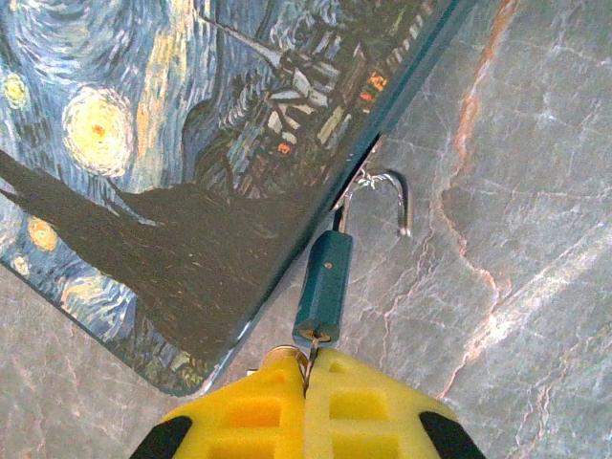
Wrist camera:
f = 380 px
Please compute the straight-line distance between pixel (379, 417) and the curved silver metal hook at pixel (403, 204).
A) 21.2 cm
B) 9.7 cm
B
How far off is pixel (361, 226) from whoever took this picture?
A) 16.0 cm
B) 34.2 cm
A
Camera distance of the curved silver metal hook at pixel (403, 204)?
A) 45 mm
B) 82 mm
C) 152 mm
C
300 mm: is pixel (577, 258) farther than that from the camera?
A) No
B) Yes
A
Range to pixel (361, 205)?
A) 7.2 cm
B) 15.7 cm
B
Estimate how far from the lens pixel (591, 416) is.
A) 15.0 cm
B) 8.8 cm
A
